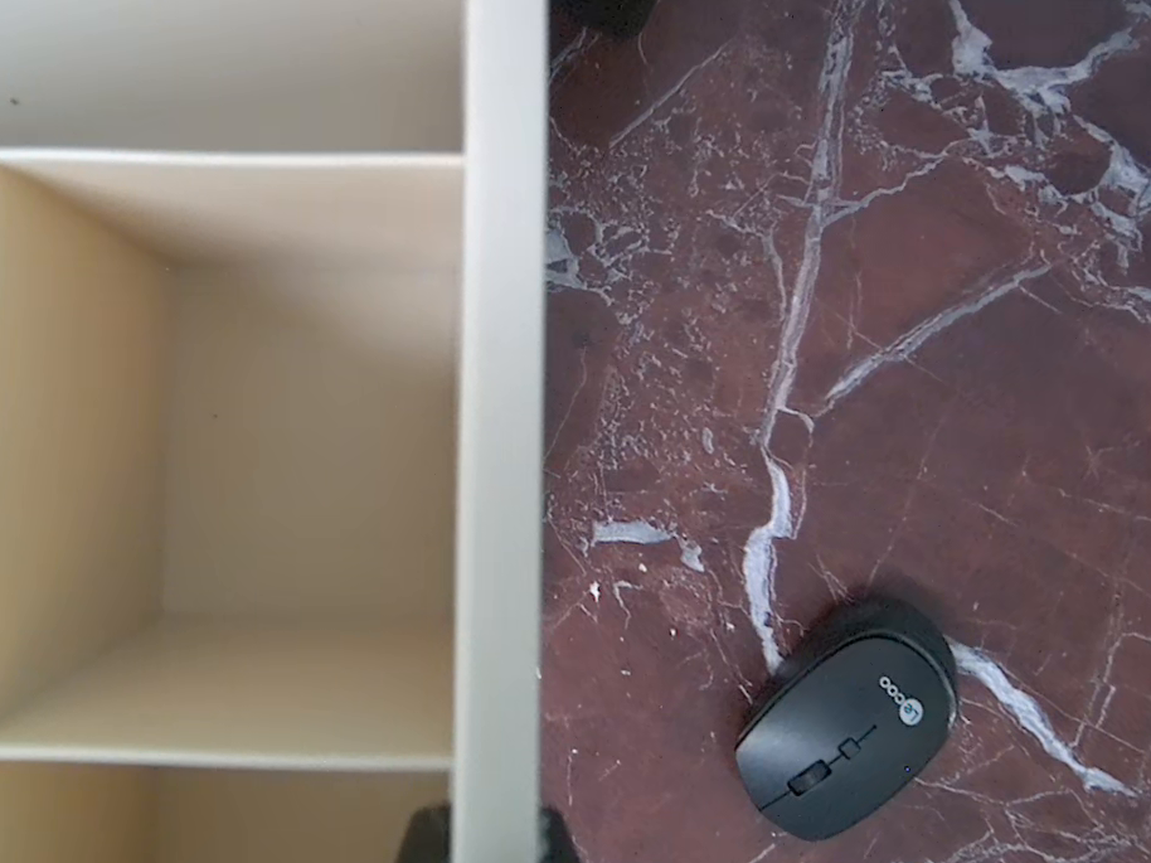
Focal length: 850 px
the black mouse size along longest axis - 0.10 m
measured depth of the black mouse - 0.33 m
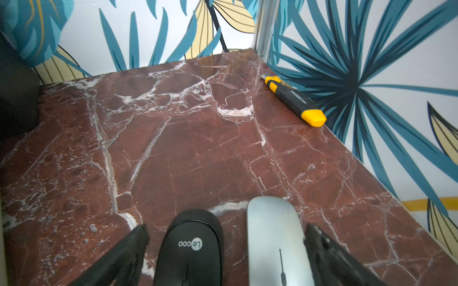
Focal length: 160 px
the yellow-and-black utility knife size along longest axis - 0.14 m
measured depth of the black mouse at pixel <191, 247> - 0.14 m
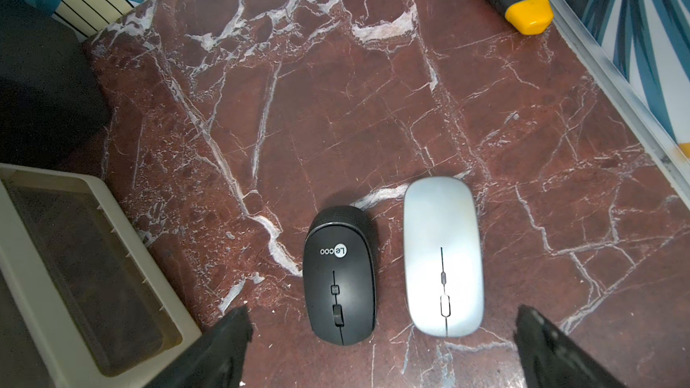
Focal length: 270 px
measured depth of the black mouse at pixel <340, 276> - 0.21 m
